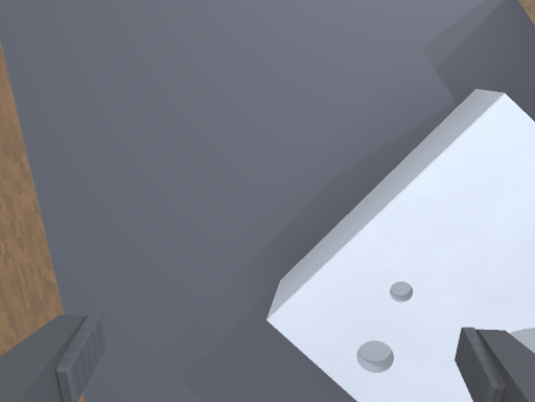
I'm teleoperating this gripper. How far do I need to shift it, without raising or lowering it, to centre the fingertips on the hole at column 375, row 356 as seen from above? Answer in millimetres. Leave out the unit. 76
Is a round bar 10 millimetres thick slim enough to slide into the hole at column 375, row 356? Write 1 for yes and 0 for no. 1
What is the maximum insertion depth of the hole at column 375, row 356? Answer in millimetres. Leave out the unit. 9
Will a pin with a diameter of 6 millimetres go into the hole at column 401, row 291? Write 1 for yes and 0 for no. 1
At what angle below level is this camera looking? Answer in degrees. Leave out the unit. 72
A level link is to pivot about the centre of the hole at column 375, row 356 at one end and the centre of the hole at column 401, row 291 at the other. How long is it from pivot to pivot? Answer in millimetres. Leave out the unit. 33
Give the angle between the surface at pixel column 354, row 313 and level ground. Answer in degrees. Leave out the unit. 0
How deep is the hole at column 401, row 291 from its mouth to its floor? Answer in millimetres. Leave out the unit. 6
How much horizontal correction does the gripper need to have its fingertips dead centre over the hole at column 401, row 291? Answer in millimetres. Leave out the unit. 53
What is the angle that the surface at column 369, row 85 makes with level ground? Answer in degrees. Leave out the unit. 0
